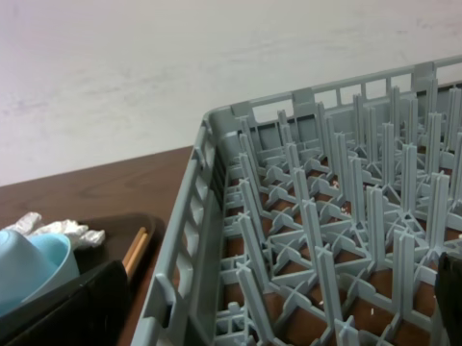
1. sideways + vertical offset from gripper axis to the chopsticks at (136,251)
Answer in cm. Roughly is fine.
You'd move 16 cm to the left and 16 cm down.
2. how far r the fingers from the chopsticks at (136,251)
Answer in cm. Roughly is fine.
Estimated at 32 cm.
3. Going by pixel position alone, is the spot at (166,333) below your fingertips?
Yes.
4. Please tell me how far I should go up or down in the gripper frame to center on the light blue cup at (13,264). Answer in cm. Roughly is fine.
You'd move 12 cm down.
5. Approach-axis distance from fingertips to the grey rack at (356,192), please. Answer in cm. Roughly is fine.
20 cm forward.
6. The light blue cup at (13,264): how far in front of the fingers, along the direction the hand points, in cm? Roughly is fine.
Close to 14 cm.
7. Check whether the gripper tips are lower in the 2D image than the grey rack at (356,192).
Yes.
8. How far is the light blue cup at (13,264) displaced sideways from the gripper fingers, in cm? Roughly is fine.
Probably 24 cm to the left.
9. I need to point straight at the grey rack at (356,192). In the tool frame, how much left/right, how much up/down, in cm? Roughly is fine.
The alignment correction needed for the grey rack at (356,192) in the gripper's frame is 8 cm to the right and 7 cm down.
